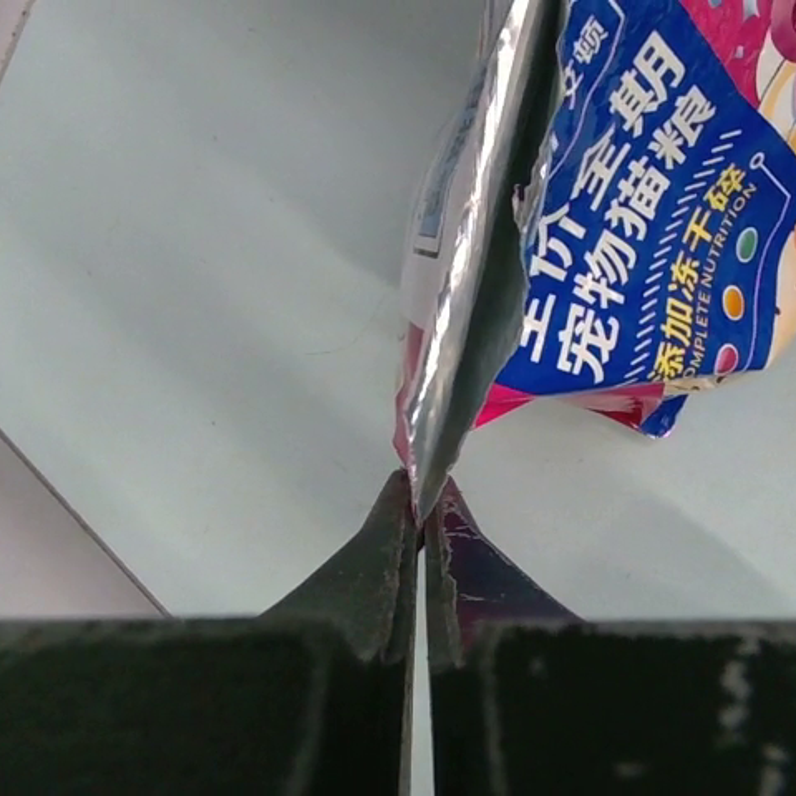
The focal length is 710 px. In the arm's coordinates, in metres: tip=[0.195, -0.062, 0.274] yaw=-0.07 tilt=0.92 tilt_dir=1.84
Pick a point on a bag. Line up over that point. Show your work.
Bag: pixel (655, 214)
Spot straight below the gripper: (620, 416)
Gap right in the image ≈ 0.038 m
Gap up in the image ≈ 0.069 m
Image right, in the arm's axes = (cos(yaw), sin(yaw)) = (cos(-0.07), sin(-0.07)) = (0.998, -0.070)
Image up, in the arm's axes = (-sin(yaw), cos(yaw)) = (0.070, 0.998)
Move = gap right × image right + gap up × image up = 0.038 × (0.998, -0.070) + 0.069 × (0.070, 0.998) = (0.043, 0.066) m
New position = tip + move = (0.195, -0.062) + (0.043, 0.066) = (0.238, 0.004) m
Distance to move = √(0.043² + 0.066²) = 0.079 m
Lined up before moving (within 0.02 m)? 0.079 ≥ 0.02, so no
